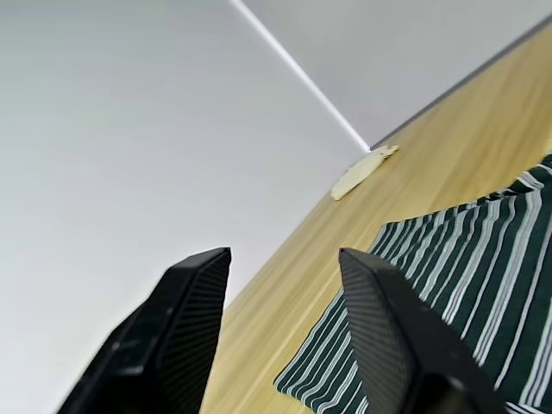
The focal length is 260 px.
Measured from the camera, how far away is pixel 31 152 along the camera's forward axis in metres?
0.605

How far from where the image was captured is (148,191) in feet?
2.270

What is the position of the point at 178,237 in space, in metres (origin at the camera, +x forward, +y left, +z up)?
(0.704, 0.276, -0.034)

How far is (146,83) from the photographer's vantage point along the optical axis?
0.736 metres

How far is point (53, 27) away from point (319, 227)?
2.901 feet

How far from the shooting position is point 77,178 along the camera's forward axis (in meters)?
0.632

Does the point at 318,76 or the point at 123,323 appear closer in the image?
the point at 123,323

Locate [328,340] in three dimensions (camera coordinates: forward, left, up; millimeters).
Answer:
(322, -59, -142)

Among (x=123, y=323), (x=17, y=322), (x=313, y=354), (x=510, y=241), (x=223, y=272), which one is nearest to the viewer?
(x=123, y=323)

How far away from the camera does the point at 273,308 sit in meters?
0.518

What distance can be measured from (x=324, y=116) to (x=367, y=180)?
0.382 metres

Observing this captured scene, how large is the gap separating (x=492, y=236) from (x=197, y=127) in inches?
29.56

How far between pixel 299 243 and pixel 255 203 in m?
0.191

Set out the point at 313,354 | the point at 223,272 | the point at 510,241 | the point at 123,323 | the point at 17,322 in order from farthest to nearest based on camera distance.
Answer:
the point at 17,322, the point at 313,354, the point at 510,241, the point at 223,272, the point at 123,323

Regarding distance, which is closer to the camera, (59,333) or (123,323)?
(123,323)

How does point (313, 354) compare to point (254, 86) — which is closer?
point (313, 354)

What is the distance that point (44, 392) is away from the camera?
53.5 centimetres

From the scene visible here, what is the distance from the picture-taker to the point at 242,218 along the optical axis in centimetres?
78.3

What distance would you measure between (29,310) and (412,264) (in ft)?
2.441

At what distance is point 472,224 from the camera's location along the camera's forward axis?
27.2 cm

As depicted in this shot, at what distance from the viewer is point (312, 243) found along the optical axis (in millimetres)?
663

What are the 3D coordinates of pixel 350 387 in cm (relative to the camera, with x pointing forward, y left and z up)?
(24.5, -6.6, -15.2)

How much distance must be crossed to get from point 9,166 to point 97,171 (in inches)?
6.86
